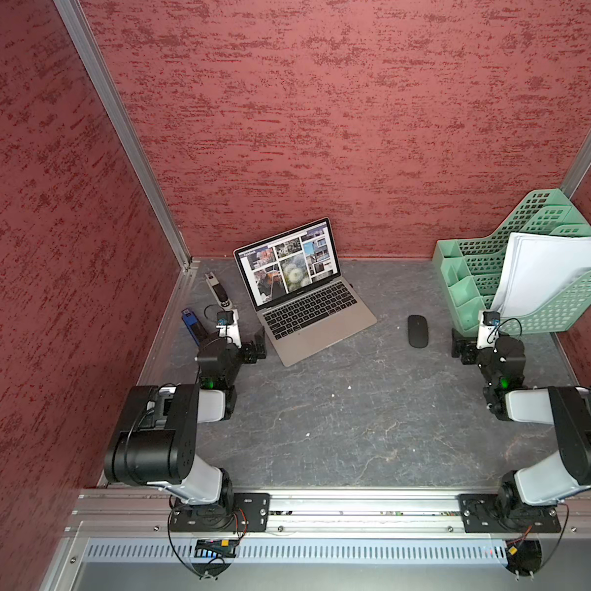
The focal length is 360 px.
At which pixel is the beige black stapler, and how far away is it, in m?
(220, 297), 1.064 m
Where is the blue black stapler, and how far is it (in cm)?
(193, 325), 101.6 cm
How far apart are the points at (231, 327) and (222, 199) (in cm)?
47.3
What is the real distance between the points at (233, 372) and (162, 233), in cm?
60.7
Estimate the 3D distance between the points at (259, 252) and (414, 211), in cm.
49.5
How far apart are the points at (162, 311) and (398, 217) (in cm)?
80.7
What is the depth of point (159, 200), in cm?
105.6
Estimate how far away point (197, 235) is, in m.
1.200
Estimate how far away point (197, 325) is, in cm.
102.1
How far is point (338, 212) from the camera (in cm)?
111.9
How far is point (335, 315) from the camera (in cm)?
108.3
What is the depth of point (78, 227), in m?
0.767
